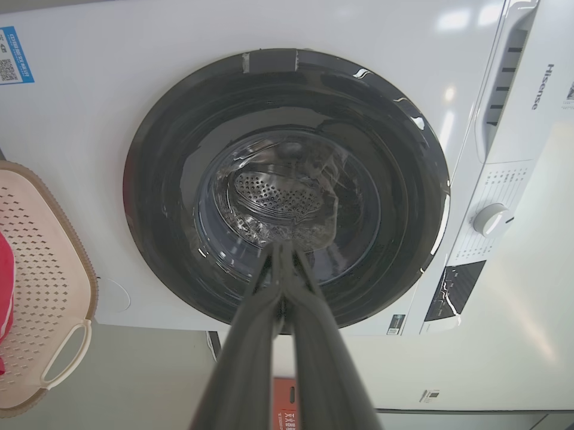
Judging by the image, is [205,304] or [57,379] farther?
[205,304]

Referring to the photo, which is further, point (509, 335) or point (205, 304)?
point (509, 335)

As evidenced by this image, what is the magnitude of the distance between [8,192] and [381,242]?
59.3 cm

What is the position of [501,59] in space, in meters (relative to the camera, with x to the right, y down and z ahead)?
(0.294, -0.213, 0.395)

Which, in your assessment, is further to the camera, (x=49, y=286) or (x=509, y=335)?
(x=509, y=335)

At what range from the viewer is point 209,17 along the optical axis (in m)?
0.389

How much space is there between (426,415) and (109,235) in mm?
1226

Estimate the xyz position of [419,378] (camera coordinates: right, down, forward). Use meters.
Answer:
(0.432, 0.533, 0.921)

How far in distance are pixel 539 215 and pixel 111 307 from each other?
96.7 centimetres

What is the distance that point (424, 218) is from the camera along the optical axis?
0.475 meters

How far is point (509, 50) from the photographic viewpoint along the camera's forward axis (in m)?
0.390

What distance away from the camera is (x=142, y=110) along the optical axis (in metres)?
0.449

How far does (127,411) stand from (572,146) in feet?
4.314

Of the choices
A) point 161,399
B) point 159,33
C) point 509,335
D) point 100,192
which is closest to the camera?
point 159,33

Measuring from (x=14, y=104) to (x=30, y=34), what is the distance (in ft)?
0.383

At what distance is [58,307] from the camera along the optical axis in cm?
50.9

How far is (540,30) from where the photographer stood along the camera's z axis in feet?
1.238

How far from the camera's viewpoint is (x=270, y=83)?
1.304 feet

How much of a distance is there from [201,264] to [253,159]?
233 mm

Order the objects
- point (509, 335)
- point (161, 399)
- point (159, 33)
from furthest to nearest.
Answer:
point (161, 399), point (509, 335), point (159, 33)

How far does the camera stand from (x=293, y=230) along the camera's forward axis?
22.55 inches

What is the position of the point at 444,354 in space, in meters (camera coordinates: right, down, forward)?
(0.469, 0.415, 0.843)

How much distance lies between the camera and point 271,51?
0.387 metres
